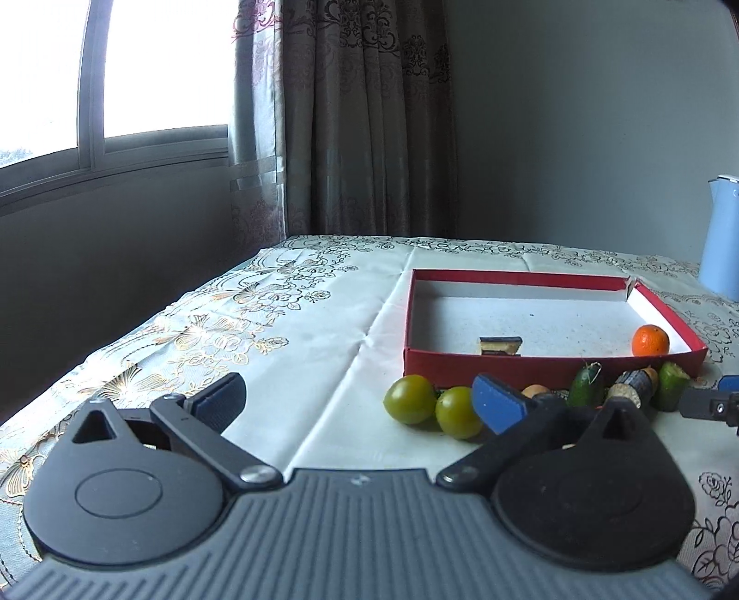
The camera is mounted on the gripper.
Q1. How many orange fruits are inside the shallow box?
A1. One

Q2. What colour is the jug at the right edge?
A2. Light blue

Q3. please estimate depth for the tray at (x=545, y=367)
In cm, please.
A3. 22.7cm

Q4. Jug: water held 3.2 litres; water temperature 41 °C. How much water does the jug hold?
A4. The jug holds 3.2 litres of water.

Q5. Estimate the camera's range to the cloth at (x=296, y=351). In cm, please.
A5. 31.7cm

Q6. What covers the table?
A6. A patterned tablecloth

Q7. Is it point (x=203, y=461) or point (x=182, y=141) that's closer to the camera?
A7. point (x=203, y=461)

